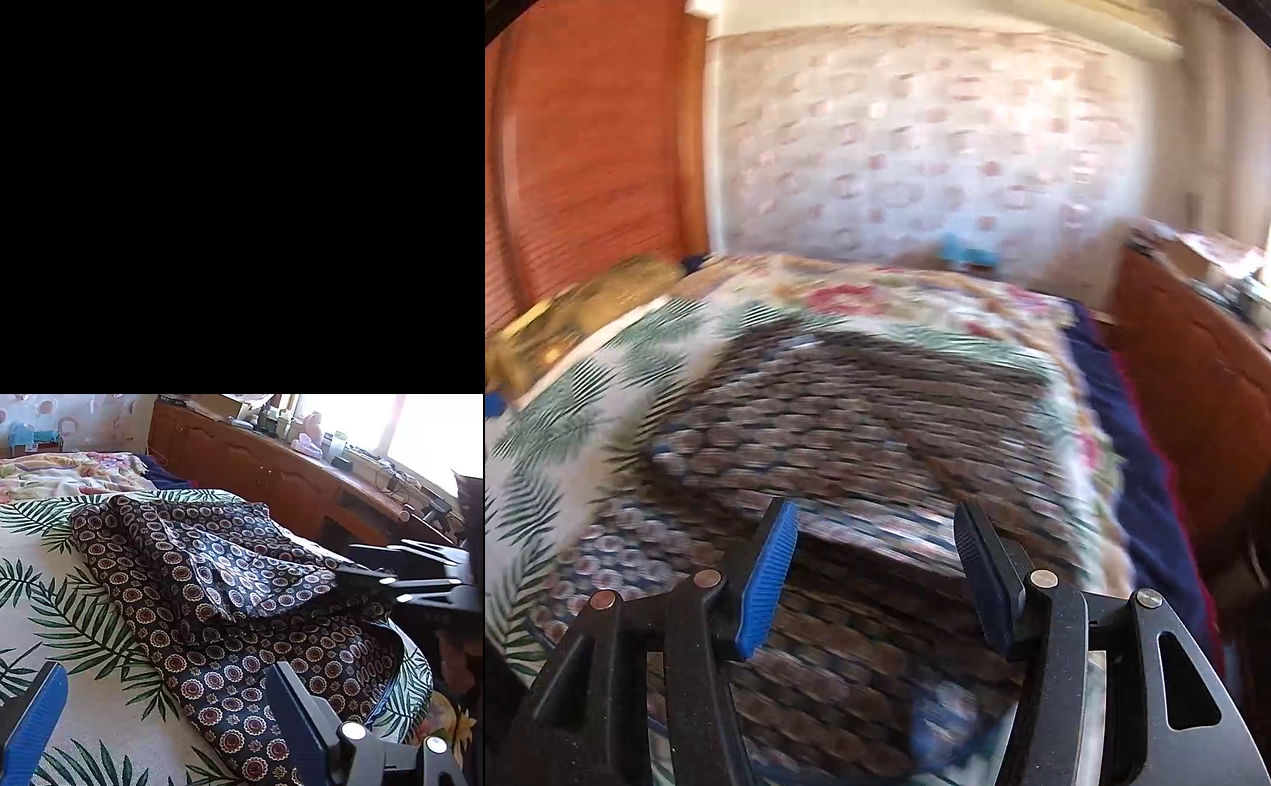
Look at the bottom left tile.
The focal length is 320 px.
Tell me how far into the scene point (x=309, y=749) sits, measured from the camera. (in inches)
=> 3.1 inches
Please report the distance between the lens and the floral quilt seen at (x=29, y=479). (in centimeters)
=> 86.0 centimeters
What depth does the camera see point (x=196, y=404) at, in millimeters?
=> 1756 millimeters
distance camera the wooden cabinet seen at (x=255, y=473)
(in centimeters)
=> 160.5 centimeters
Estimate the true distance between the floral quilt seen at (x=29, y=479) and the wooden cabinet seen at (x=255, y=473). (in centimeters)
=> 111.2 centimeters
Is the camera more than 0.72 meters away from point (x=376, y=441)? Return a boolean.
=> true
